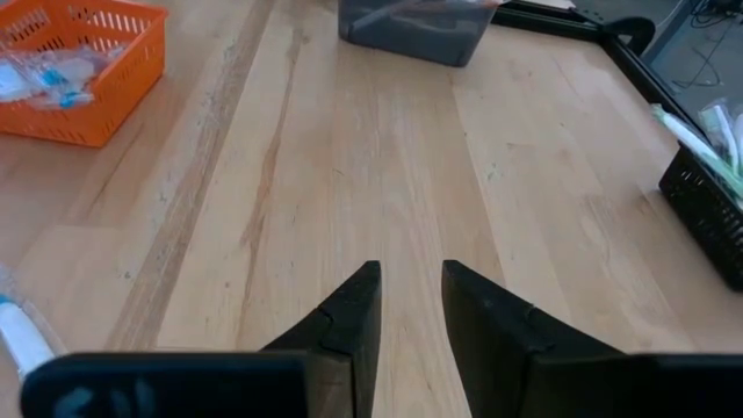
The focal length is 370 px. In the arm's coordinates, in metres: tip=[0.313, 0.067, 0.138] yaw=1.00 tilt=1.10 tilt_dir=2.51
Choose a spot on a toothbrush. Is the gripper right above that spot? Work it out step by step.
Toothbrush: pixel (29, 350)
Going straight down, the gripper lands at: (359, 407)
Error right in the picture ≈ -0.178 m
Error up in the picture ≈ 0.016 m
Picture right, in the arm's axes = (cos(yaw), sin(yaw)) = (cos(1.00), sin(1.00)) = (0.540, 0.841)
Picture up, in the arm's axes = (-sin(yaw), cos(yaw)) = (-0.841, 0.540)
Move = error right × picture right + error up × picture up = -0.178 × (0.540, 0.841) + 0.016 × (-0.841, 0.540) = (-0.110, -0.141) m
Goal = tip + move = (0.313, 0.067) + (-0.110, -0.141) = (0.203, -0.074) m
Distance to move = √((-0.110)² + (-0.141)²) = 0.179 m
Lined up (within 0.02 m)? 0.179 ≥ 0.02, so no
